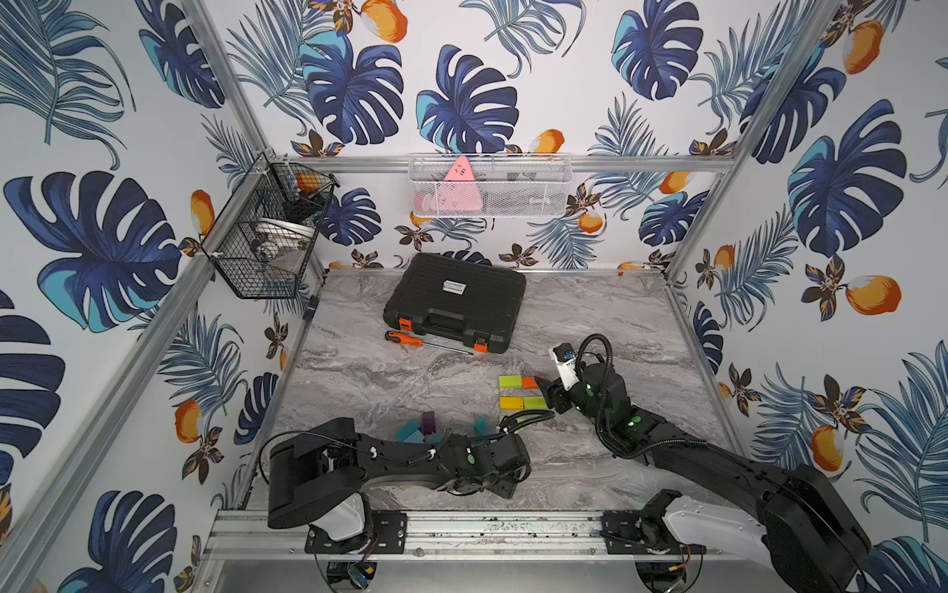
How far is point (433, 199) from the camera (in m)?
0.901
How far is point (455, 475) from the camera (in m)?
0.563
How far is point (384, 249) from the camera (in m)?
1.226
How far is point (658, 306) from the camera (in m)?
1.155
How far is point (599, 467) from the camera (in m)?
0.849
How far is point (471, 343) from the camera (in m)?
1.012
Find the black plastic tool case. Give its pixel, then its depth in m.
(476, 304), 1.043 m
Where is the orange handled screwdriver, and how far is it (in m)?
(392, 337), 1.044 m
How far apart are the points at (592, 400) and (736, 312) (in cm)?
57.9
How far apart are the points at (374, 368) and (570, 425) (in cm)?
53.7
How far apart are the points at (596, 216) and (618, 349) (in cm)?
40.3
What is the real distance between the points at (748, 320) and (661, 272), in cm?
39.6
